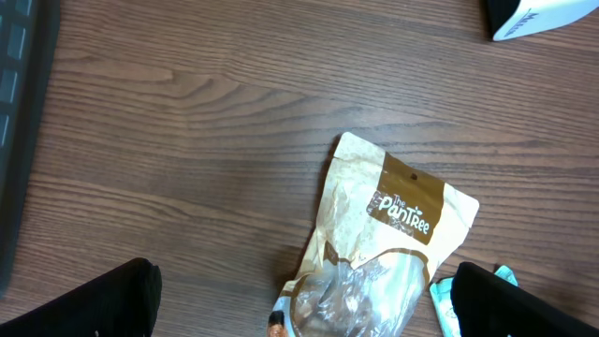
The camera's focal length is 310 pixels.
Where does the brown snack bag at [396, 218] sit, left or right, with respect to the gripper? right
Where does the teal packet at [440, 289] sit, left or right, with respect to the gripper? right
Ignoring left-right and up-down, how far ahead of the fingers along the approach axis is the teal packet at [440, 289]? Roughly is fine. approx. 0.14 m
How far vertically does the teal packet at [440, 289] sit from the gripper's forward line, in the gripper's own frame? Roughly is fine. down 0.16 m
